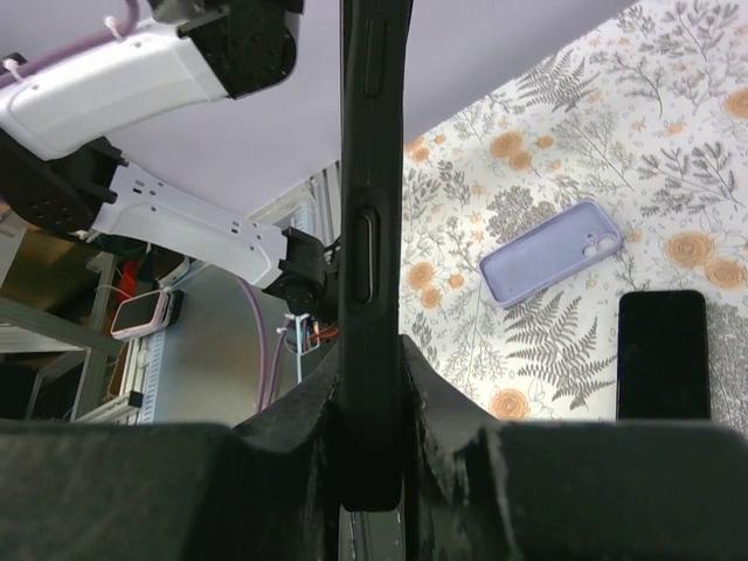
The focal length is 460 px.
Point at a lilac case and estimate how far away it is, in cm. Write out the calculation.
Pixel: (580, 236)
Edges: (488, 284), (610, 220)
Size in the image = √((610 - 488)² + (284 - 220)²) = 138 px
Real size ≈ 15.1 cm
Depth = focal length · real size / size in the image = 460 · 15.1 / 138 = 50.3 cm
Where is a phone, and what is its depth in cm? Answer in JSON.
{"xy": [663, 355], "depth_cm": 41.2}
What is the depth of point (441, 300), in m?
0.583
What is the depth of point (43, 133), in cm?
35.9
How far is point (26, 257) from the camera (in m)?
2.831
